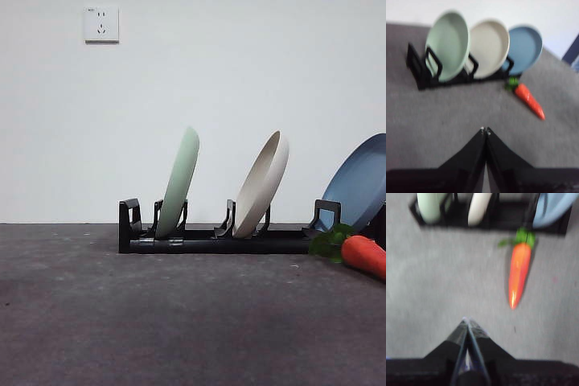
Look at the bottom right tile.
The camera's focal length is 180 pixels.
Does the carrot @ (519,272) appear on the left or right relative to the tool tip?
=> right
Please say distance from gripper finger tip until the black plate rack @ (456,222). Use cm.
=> 41.6
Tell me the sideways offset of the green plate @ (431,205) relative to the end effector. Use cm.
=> left 8.5
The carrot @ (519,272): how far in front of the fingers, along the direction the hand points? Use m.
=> 0.233
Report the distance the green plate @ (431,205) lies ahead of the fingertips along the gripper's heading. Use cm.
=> 35.7
